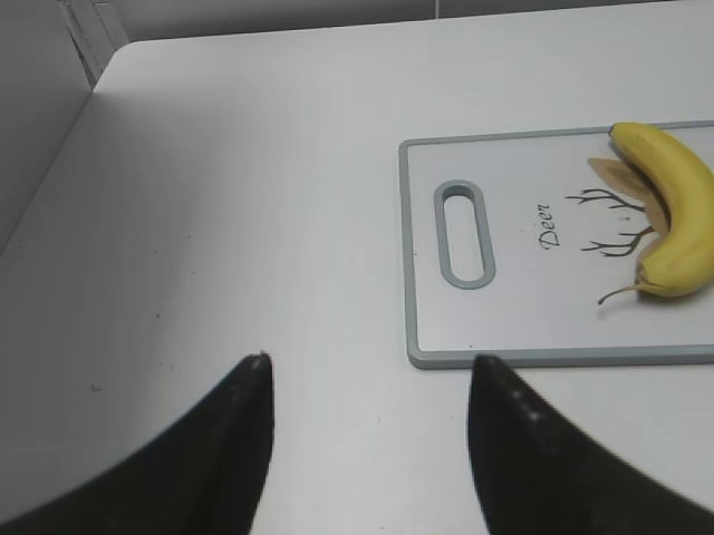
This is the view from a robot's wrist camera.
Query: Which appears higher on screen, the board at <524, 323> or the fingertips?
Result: In the 2D image, the board at <524, 323> appears higher than the fingertips.
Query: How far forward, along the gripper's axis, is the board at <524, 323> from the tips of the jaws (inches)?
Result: I'd say 9.0 in.
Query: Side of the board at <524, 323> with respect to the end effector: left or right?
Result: Right, judging by the image.
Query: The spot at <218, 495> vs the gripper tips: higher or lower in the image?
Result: In the image, the spot at <218, 495> appears lower than the gripper tips.
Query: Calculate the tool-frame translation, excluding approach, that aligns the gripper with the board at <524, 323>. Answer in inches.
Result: Go 4.2 in right and 4.0 in down.
